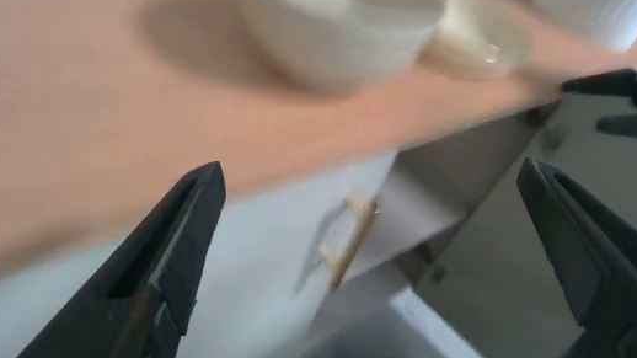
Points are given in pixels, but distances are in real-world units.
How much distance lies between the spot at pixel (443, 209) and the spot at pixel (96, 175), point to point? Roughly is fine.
70 cm

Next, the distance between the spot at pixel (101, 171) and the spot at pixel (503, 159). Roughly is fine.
63 cm

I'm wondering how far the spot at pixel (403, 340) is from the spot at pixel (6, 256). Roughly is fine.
100 cm

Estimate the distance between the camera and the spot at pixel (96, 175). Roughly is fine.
24 cm

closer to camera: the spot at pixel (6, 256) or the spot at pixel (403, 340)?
the spot at pixel (6, 256)

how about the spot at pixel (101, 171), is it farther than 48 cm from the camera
no

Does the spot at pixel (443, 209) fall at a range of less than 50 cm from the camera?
no

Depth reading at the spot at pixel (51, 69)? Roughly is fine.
30 cm

